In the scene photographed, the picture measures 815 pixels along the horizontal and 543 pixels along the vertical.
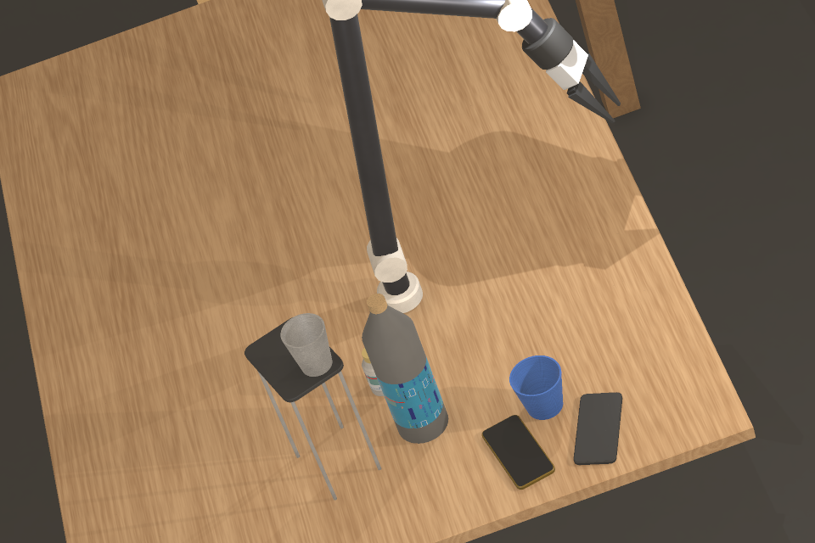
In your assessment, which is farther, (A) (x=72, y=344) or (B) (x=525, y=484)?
(A) (x=72, y=344)

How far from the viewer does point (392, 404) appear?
3.929m

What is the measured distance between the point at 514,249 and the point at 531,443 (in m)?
0.456

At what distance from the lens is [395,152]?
4.491 metres

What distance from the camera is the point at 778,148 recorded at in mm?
5314

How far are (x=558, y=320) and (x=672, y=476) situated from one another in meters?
0.790

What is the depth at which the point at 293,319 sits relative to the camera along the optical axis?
3.753 meters

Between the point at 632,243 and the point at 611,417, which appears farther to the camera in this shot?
the point at 632,243

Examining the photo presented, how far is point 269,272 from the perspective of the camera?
14.289 ft

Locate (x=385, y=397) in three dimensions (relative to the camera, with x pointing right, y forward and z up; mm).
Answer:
(-37, 3941, -208)

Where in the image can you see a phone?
(598, 428)

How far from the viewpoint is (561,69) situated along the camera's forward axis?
3.955 metres

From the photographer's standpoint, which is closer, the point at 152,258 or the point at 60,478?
the point at 60,478

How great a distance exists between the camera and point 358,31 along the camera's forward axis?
149.14 inches

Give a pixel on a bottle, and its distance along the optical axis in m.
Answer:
(403,372), 3.861 m

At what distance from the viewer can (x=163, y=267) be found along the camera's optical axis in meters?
4.435

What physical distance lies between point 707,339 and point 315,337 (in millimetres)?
677

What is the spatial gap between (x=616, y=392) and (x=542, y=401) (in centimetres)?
13.2

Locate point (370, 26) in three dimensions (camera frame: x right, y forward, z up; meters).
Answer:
(-0.073, 4.761, 0.487)
